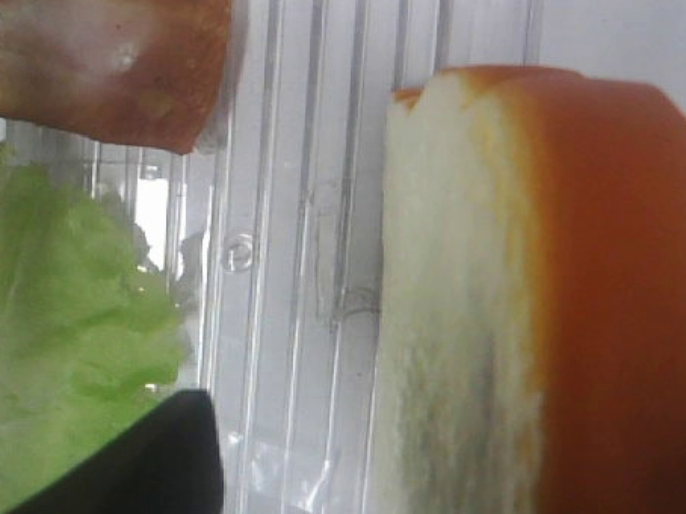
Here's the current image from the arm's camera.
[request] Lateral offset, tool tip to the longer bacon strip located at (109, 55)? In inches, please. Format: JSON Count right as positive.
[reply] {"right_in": -3.3}
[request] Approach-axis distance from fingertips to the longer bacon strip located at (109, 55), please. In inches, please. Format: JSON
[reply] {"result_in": 3.7}
